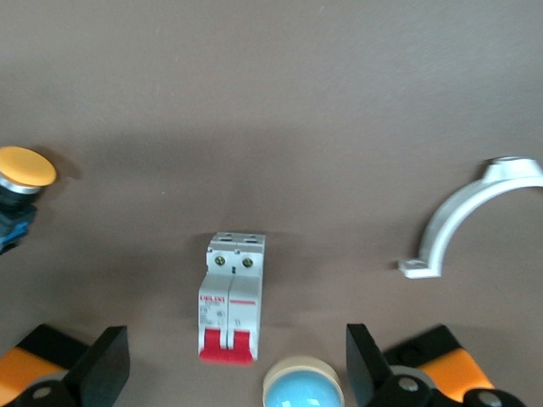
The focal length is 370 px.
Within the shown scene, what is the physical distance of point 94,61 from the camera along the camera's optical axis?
0.24 metres

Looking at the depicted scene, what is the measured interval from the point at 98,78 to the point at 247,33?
0.10 m

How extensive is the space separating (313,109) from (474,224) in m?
0.14

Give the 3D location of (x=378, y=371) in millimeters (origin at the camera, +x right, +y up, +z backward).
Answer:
(33, -52, -116)

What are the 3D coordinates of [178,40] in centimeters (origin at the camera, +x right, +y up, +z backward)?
(-6.0, 10.6, -23.7)

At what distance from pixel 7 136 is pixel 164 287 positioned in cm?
15.7

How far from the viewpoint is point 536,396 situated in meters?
0.29

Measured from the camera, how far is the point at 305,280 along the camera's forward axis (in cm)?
27.6

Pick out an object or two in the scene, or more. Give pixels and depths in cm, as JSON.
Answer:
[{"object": "breaker", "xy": [232, 297], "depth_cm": 21.5}]

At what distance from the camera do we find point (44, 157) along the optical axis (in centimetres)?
25.9

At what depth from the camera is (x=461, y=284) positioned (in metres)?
0.27

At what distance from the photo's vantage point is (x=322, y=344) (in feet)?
0.95

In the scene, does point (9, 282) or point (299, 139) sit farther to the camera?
point (9, 282)

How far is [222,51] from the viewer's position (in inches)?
9.36

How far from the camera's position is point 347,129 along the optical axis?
0.25 m

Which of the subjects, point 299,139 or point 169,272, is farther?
point 169,272

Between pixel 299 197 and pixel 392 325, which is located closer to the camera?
pixel 299 197

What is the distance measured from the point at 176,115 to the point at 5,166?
0.379 ft
